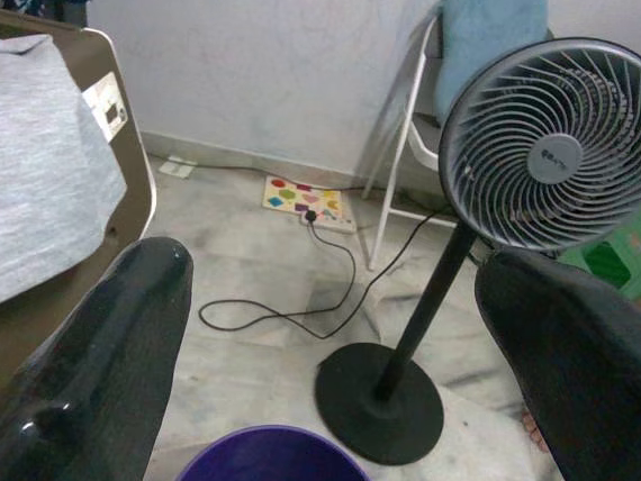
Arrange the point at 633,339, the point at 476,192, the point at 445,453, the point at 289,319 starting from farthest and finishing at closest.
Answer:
the point at 289,319, the point at 445,453, the point at 476,192, the point at 633,339

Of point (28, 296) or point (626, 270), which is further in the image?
point (626, 270)

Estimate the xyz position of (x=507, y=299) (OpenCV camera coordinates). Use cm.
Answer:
(3.8, 1.2, 9.3)

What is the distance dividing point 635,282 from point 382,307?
580 millimetres

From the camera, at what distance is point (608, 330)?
67mm

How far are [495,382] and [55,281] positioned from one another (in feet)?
3.589

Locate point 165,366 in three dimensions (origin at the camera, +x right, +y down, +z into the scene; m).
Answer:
(-0.029, 0.024, 0.085)

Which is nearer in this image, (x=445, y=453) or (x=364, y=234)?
(x=445, y=453)

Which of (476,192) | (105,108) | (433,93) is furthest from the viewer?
(433,93)

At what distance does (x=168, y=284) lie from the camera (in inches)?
3.18

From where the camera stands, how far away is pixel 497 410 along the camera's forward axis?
1.089 meters

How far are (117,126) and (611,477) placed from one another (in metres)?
0.457

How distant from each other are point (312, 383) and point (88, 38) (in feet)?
2.645

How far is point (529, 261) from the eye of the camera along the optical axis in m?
0.090

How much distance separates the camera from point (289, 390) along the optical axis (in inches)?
38.65

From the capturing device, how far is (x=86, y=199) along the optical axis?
28.9cm

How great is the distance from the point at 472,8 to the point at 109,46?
3.633 ft

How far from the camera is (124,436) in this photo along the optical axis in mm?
66

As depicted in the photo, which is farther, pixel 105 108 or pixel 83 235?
pixel 105 108

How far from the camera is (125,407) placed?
6.6 cm

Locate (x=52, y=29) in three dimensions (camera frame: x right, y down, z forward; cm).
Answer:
(-24.4, -19.2, 40.4)

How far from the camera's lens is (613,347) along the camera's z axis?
65mm

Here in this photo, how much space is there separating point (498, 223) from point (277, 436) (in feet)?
1.316
